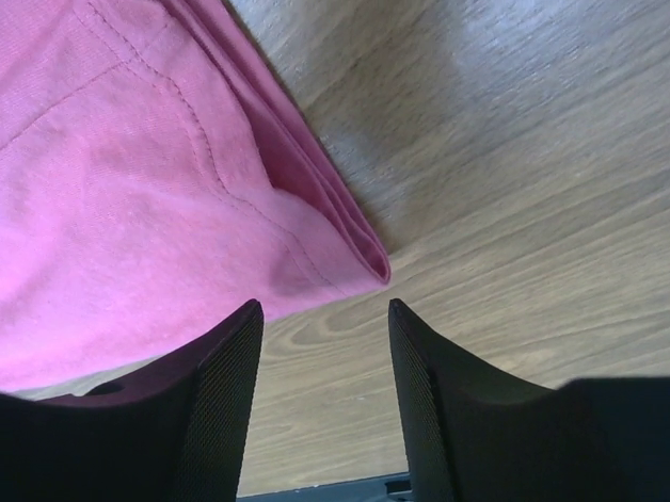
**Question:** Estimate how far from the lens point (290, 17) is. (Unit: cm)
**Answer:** About 10.7 cm

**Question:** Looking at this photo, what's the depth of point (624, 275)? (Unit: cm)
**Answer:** About 15.9 cm

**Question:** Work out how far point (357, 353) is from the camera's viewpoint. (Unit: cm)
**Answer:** About 21.5 cm

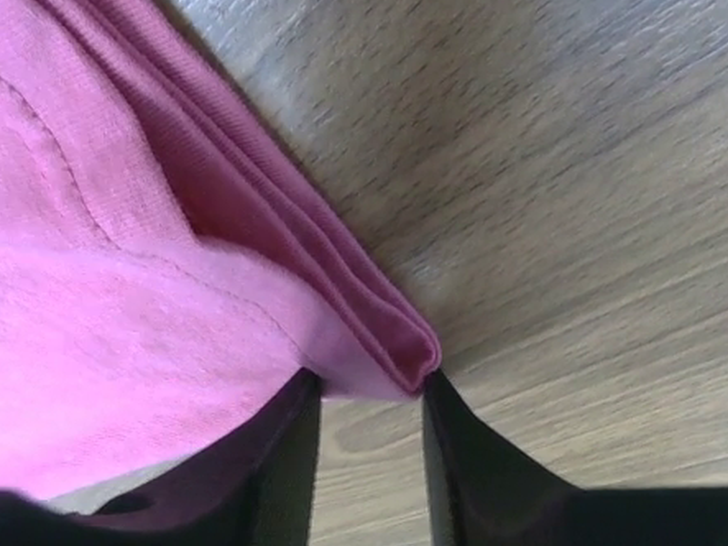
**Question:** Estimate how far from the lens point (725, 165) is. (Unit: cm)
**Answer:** About 9.9 cm

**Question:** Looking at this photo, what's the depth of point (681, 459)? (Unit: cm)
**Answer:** About 16.6 cm

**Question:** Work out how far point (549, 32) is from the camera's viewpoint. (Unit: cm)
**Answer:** About 8.7 cm

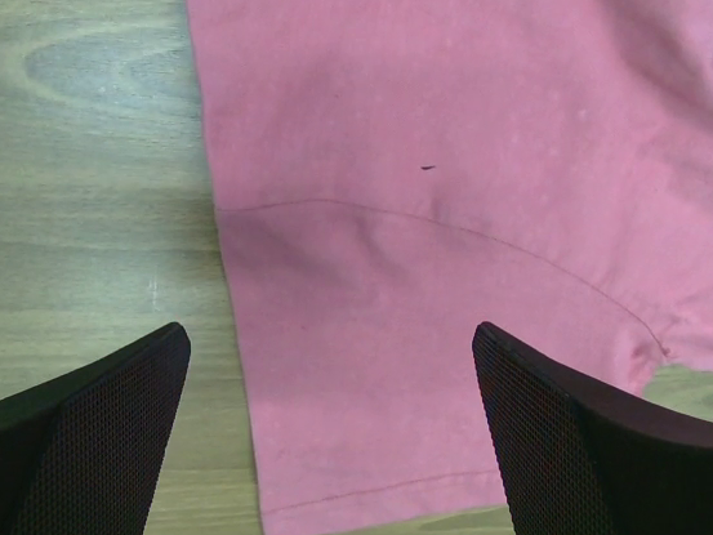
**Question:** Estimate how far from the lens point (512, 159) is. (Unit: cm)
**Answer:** About 21.1 cm

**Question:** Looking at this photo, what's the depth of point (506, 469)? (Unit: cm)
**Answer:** About 12.2 cm

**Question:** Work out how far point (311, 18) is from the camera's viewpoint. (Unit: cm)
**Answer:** About 18.2 cm

